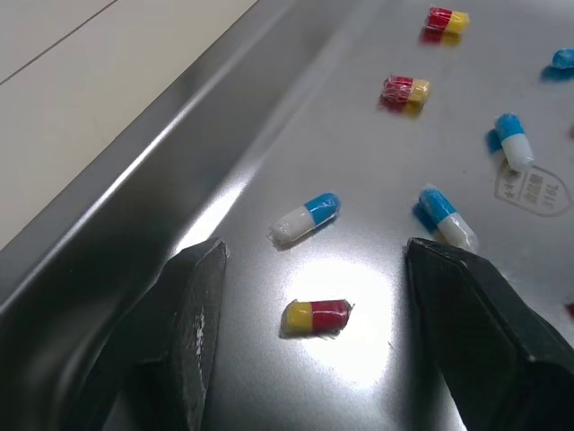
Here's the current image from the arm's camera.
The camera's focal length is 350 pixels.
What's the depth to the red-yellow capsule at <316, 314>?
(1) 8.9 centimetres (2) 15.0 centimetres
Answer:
1
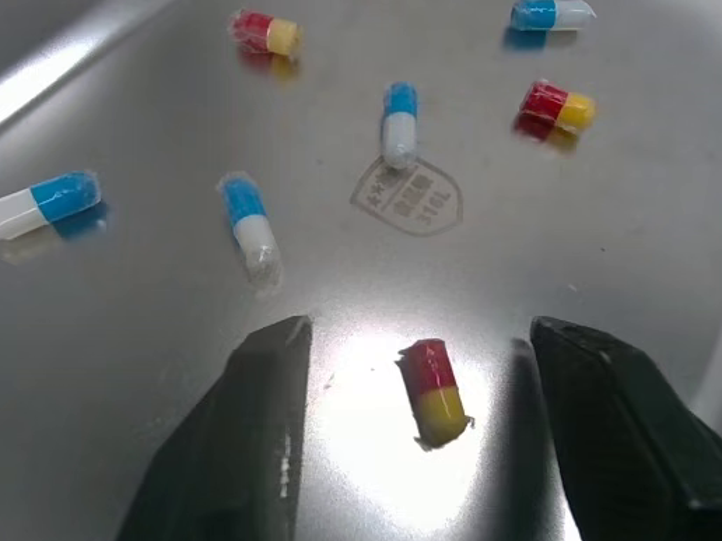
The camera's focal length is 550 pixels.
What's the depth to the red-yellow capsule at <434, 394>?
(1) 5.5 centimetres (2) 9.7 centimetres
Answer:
2
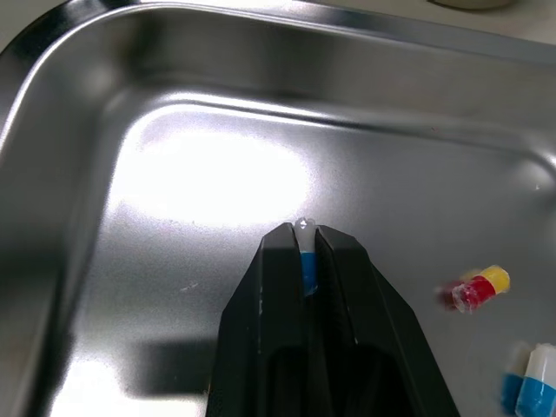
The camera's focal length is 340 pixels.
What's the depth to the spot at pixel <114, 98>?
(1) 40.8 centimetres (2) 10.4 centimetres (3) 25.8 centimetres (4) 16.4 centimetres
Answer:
2
